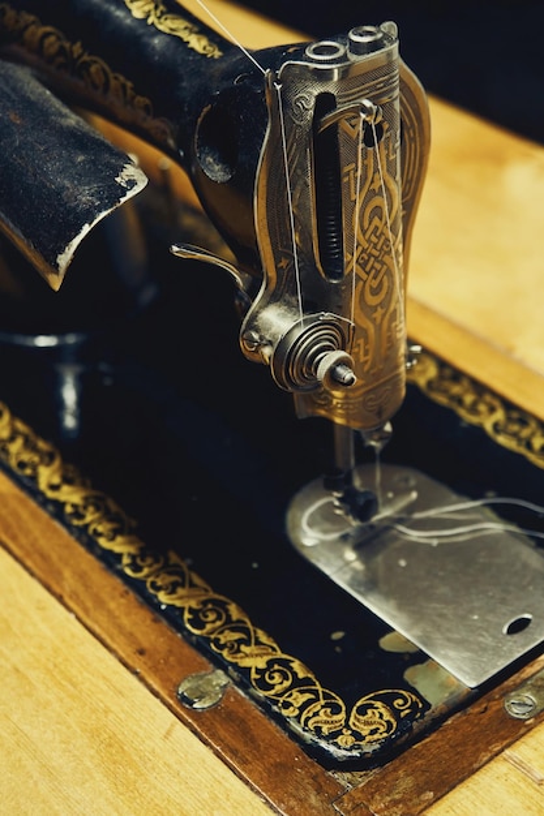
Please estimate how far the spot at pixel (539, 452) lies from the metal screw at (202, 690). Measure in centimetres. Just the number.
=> 12.4
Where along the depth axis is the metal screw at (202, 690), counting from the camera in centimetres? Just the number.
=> 54.3
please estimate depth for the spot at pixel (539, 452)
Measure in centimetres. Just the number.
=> 59.7
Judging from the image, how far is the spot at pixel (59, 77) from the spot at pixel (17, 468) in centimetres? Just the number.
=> 11.5
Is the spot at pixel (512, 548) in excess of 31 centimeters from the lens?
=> Yep.
